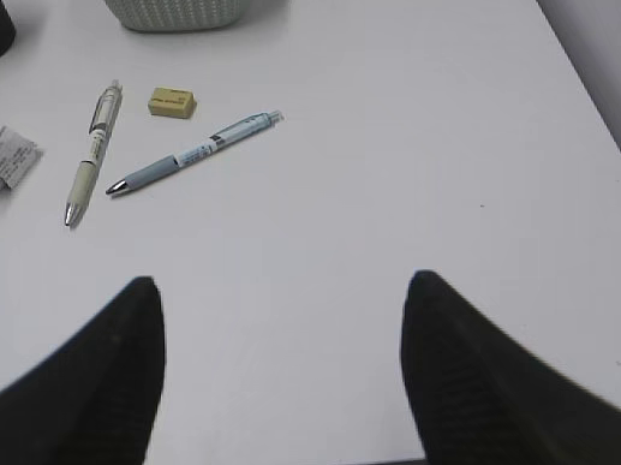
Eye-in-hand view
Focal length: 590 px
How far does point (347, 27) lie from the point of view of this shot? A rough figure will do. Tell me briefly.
About 52 cm.
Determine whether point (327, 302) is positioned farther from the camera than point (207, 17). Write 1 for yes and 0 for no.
0
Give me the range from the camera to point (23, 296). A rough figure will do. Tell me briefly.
Roughly 37 cm from the viewpoint.
